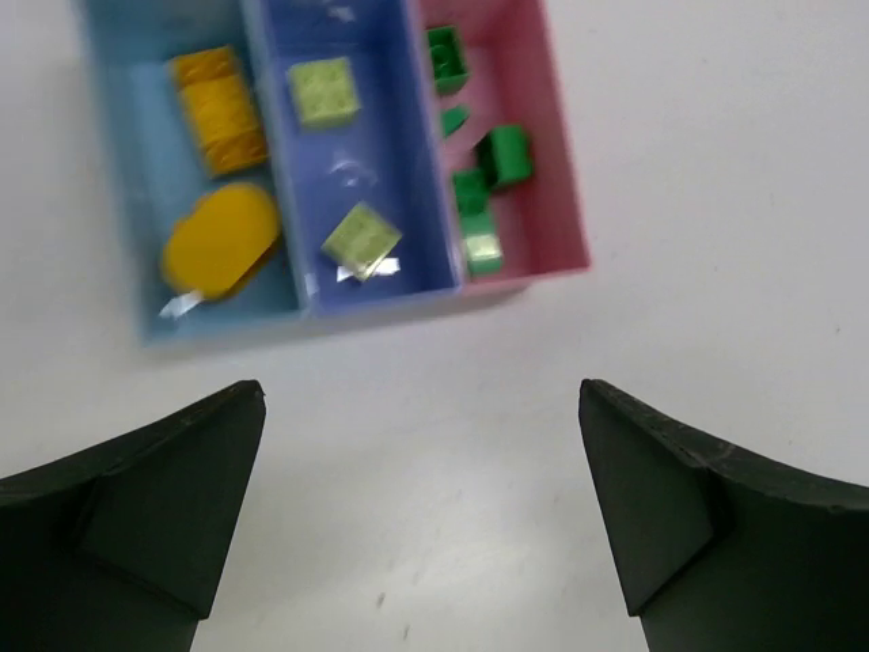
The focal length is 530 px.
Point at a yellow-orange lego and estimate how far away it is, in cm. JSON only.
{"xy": [215, 98], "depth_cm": 28.6}
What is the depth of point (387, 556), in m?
0.327
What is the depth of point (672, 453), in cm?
9.1
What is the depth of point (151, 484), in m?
0.094
